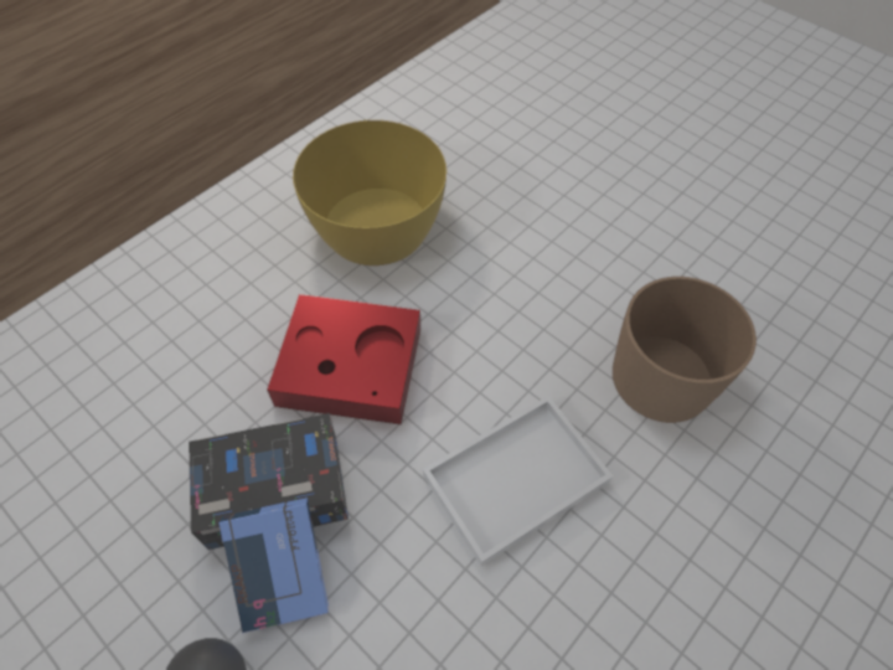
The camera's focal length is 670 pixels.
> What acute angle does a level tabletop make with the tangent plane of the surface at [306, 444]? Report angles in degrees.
0°
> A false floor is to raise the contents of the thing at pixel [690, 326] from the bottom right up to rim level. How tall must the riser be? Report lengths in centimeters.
8.5 cm
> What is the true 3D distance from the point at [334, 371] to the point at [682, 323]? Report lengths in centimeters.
33.1 cm
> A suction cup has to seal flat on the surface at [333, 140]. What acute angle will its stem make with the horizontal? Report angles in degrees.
6°
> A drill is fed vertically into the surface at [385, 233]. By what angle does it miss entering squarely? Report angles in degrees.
85°
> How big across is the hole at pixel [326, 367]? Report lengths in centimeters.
1.6 cm
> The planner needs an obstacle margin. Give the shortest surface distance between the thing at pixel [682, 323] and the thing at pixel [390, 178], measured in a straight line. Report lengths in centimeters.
20.9 cm
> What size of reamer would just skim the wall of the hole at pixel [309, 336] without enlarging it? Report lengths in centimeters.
2.5 cm
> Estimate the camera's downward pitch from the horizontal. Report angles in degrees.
57°
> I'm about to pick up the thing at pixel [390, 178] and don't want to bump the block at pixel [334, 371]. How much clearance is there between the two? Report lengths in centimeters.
5.5 cm
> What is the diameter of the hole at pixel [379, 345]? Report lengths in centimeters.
4.6 cm
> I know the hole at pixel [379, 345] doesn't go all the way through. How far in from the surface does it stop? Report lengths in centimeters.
1.1 cm
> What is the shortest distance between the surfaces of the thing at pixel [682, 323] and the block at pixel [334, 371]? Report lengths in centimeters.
18.5 cm
